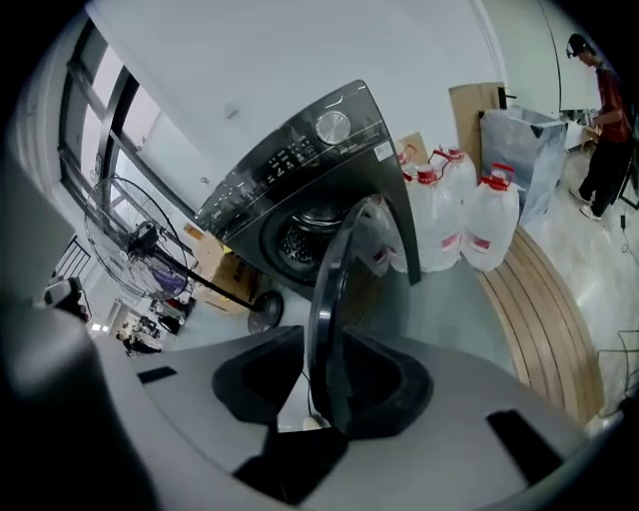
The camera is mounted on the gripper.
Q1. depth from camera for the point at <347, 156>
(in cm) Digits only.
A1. 28.1

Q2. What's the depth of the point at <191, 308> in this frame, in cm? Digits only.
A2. 232.3

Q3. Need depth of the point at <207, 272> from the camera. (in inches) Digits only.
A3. 48.0

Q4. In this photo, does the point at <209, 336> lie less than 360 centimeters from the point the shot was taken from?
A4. Yes.

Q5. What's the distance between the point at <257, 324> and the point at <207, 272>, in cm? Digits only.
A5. 68.8

